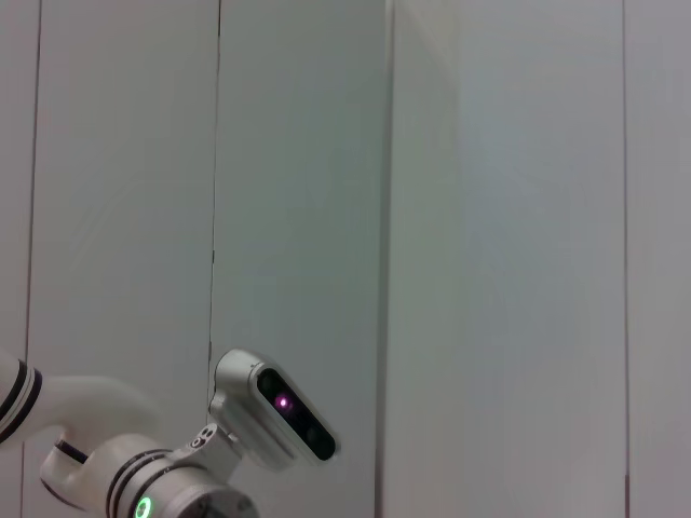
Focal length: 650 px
Which has the larger distance to the camera, point (473,181) or point (367,445)? point (367,445)
How much farther than point (539,498) is point (21,318) from the camera? (in cm) about 66.8 cm
Can you estimate how far point (68,181) is from point (21,318)? (in cm) about 31.4 cm
So how far away from us is point (437,435) in this picture? (in cm) about 110.7 cm
Which is the far one, point (578,112) or point (68,181)? point (68,181)
Let me check the distance from point (539,498) to point (473,181). (in cm) about 42.3 cm
Length of the straight line joining point (367,445) and point (578,112)? (in cm) about 98.2 cm
